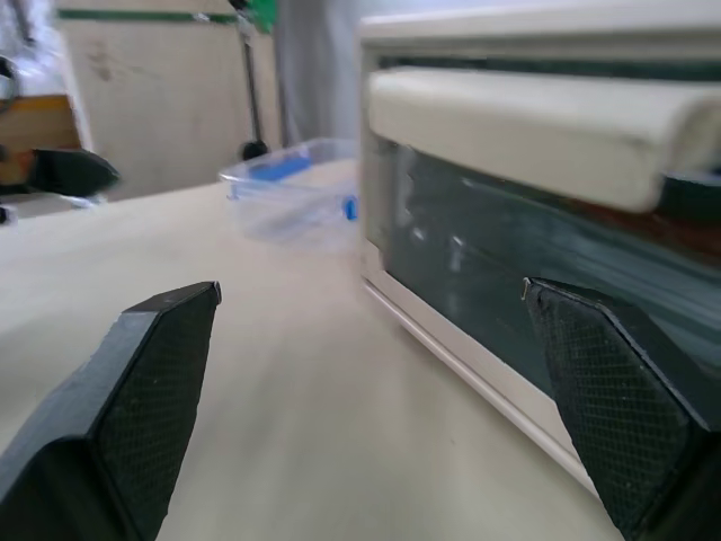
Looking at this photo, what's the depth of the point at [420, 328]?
0.275 m
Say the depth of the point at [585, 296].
0.082 m
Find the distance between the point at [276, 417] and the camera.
0.256 m
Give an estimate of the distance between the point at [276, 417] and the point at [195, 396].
0.183 m
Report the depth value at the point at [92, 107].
1.013 m
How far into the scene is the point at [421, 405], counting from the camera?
0.260 m
